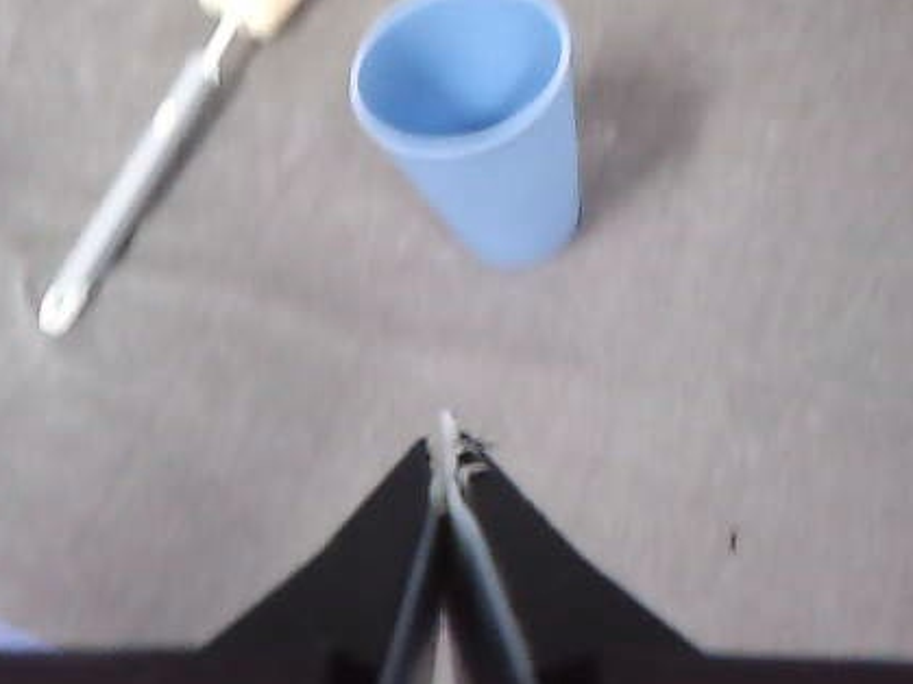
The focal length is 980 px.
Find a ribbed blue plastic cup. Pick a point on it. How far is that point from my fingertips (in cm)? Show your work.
Where the fingertips would meet: at (445, 462), depth: about 13.4 cm
Ribbed blue plastic cup: at (460, 75), depth: about 40.8 cm
Ahead = object depth - fingertip depth = 40.8 - 13.4 = 27.4 cm
Right of the fingertips: about 0.6 cm
Down from the fingertips: about -10.9 cm
Straight-line distance = sqrt(ahead^2 + right^2 + down^2) = sqrt(27.4^2 + 0.6^2 + (-10.9)^2) = 29.5 cm
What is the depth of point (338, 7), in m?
0.55
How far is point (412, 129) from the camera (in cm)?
40.3
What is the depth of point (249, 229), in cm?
48.4
